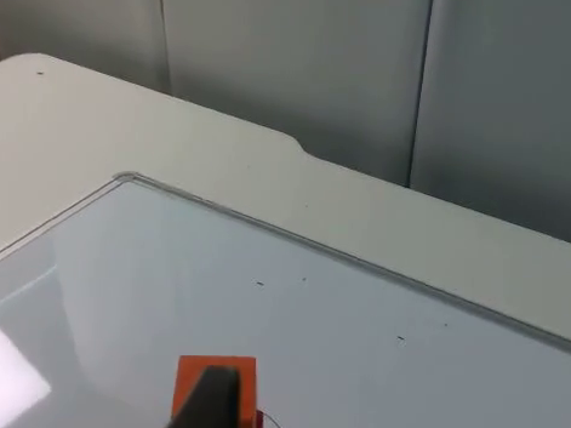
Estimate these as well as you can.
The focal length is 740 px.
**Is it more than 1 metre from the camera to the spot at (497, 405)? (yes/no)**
No

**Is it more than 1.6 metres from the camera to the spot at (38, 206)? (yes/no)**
No

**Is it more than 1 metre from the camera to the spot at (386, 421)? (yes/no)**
No

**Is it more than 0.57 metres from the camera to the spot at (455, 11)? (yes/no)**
Yes

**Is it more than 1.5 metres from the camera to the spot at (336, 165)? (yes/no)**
No

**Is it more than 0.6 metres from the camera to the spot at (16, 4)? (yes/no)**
Yes

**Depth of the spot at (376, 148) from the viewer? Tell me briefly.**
The spot at (376, 148) appears at a camera distance of 0.932 metres.

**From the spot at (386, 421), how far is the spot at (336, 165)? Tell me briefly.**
The Euclidean distance from the spot at (386, 421) to the spot at (336, 165) measures 0.396 metres.

